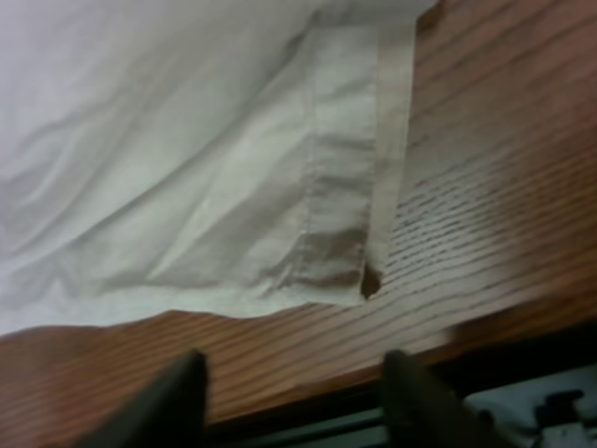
What depth would a depth sensor at the camera report for the hem located at column 333, row 224? Use centimeters. Round it.
Answer: 17 cm
State how much farther from the camera the spot at pixel column 122, row 194 is than the spot at pixel column 147, row 408. Use centimeters. Round it.
Answer: 14 cm
Find the depth of the spot at pixel column 506, row 300. Use centimeters. Round it.
Answer: 20 cm
Give the depth of the spot at pixel column 45, row 42 relative to the camera. Use centimeters. Round it.
Answer: 18 cm
The spot at pixel column 52, row 115 is how far from the camera? Use centimeters. Round it.
Answer: 19 cm
Find the distance between the spot at pixel column 373, row 76 and the camera. Use centimeters. Round it.
Answer: 16 cm
Camera distance of the spot at pixel column 337, row 23? Use centimeters. Round it.
Answer: 16 cm
